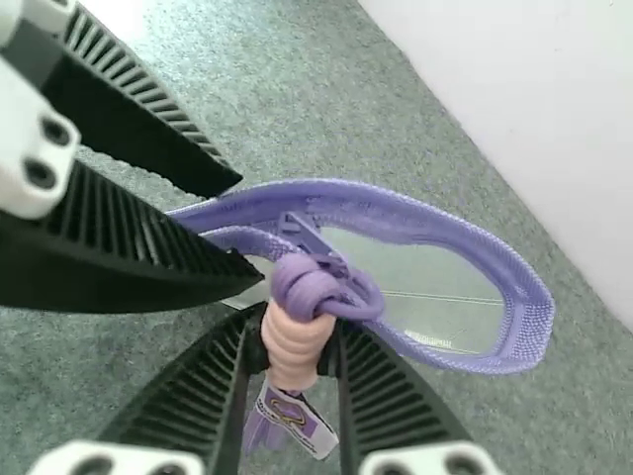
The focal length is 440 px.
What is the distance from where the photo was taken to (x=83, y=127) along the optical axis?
111 millimetres

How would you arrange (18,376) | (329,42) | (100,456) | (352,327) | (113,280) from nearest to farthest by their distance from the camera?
(100,456) < (113,280) < (352,327) < (18,376) < (329,42)

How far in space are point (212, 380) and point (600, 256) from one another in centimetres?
48.7

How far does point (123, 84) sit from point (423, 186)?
380 millimetres

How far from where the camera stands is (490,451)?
0.351 m

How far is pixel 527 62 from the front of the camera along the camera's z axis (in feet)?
1.471

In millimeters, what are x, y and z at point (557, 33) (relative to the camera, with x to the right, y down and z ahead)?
(217, -192, 420)

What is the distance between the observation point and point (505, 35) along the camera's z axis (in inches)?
17.86

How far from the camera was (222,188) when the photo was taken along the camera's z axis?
0.135 m

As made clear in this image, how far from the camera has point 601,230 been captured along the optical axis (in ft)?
1.505

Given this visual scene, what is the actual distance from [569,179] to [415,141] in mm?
162

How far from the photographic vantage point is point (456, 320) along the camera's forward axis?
393 millimetres

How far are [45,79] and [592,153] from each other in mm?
471

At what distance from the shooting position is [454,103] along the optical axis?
20.49 inches

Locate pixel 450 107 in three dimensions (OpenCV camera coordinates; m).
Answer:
(0.147, -0.154, 0.525)

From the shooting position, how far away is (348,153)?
436 millimetres

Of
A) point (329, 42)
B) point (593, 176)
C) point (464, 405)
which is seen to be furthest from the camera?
point (329, 42)

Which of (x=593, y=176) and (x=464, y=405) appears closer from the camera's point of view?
(x=464, y=405)

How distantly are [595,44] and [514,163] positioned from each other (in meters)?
0.137

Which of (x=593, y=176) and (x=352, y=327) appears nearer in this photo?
(x=352, y=327)

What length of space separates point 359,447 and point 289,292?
3.9 cm

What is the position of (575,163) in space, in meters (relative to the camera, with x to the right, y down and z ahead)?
(0.252, -0.075, 0.453)

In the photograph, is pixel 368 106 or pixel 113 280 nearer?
pixel 113 280
